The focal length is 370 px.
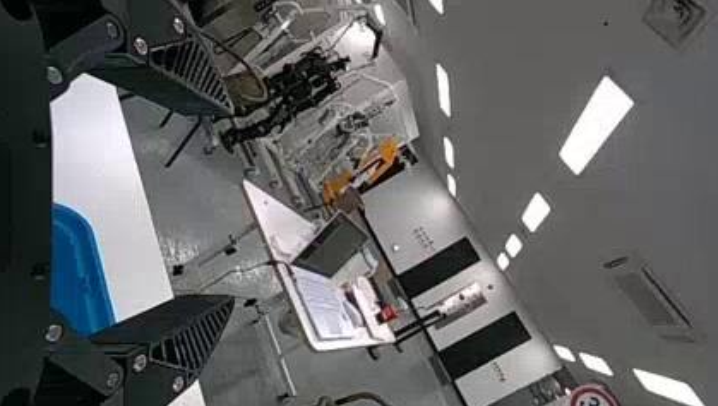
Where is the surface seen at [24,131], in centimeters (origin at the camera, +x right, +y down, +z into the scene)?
(-7.3, -1.6, 8.1)

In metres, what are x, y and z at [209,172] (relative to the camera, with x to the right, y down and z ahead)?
(-1.161, -0.241, 2.904)

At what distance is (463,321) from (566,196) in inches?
197.99

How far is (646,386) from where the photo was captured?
464.0cm

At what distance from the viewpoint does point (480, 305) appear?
8237 millimetres

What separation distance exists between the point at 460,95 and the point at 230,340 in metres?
4.650

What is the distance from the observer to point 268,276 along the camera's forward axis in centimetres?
290.5

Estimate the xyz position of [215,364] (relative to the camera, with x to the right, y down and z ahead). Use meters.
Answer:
(-0.662, 0.741, 1.710)

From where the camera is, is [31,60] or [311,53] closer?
[31,60]

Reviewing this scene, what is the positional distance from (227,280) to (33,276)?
2.409 metres

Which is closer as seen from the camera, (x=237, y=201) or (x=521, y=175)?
(x=237, y=201)

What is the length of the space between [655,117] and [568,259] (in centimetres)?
306.6

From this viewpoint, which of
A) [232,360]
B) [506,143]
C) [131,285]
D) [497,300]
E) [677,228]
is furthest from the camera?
[497,300]

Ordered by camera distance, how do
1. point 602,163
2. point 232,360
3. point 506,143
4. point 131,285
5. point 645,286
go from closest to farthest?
point 131,285 → point 232,360 → point 602,163 → point 645,286 → point 506,143

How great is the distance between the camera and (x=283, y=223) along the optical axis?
4.482 feet

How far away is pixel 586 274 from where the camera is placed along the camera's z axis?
4614mm

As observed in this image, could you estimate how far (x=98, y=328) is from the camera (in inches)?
11.65

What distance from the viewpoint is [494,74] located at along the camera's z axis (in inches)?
158.12

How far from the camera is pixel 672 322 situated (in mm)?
3301

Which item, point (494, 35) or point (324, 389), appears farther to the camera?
point (494, 35)

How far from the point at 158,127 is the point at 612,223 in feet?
12.799

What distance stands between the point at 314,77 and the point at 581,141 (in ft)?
7.595

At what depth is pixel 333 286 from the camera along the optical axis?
1.438 meters
